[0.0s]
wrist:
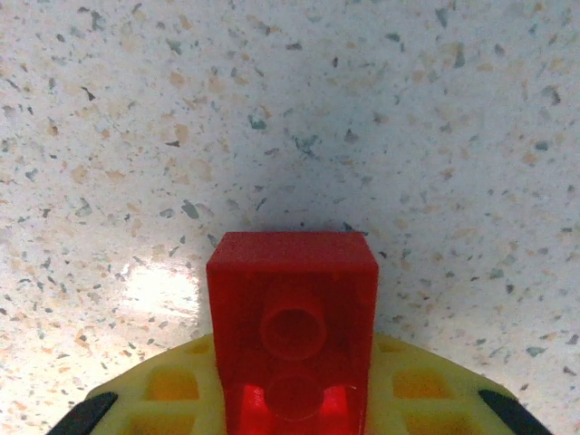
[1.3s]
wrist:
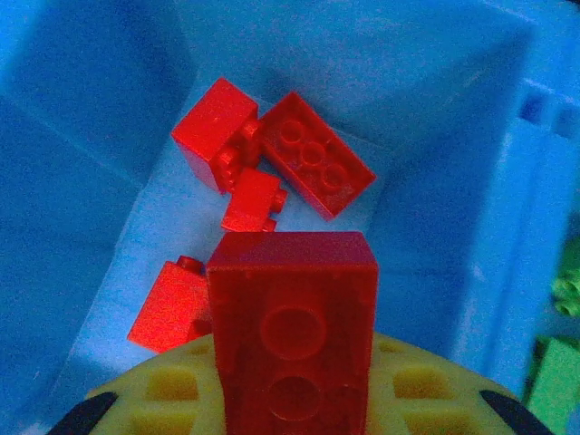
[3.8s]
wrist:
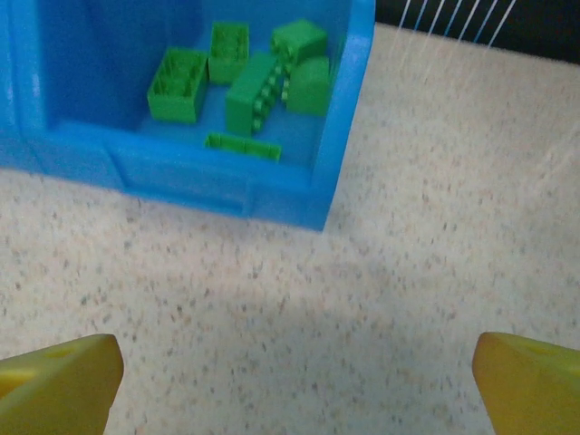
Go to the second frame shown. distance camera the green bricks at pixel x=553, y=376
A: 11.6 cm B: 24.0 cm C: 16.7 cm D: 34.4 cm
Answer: C
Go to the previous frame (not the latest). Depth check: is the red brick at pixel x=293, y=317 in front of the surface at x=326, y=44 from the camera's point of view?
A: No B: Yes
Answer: B
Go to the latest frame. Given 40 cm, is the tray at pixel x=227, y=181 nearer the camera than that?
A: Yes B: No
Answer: A
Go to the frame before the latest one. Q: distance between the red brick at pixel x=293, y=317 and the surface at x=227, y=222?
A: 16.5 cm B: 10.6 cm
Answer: B
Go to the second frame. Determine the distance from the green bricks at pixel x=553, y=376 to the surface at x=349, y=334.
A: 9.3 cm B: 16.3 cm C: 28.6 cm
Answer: B
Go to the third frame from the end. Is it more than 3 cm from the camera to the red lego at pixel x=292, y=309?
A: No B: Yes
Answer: B
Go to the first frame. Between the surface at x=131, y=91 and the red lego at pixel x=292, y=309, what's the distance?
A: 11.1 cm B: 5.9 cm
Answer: B
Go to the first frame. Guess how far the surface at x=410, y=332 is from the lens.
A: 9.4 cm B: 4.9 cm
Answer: A
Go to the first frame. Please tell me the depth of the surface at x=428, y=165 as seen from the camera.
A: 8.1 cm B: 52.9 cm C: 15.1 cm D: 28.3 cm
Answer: A
